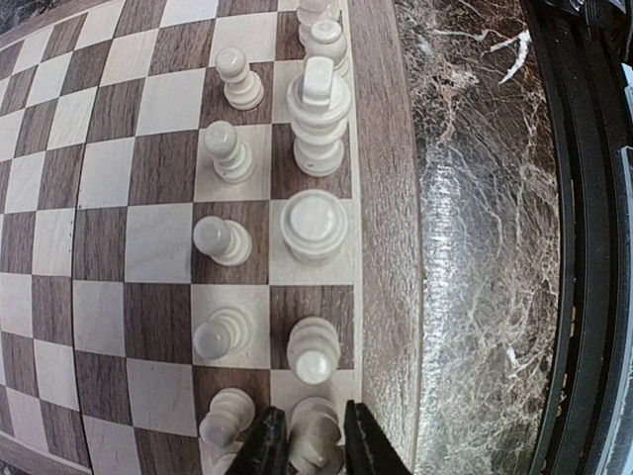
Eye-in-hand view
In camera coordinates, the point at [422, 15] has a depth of sixteen centimetres.
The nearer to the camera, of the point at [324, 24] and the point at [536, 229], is the point at [324, 24].
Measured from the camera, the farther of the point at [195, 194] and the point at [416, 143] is the point at [416, 143].
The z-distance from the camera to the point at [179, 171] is thirteen centimetres.
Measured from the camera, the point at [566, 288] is fourteen centimetres away.
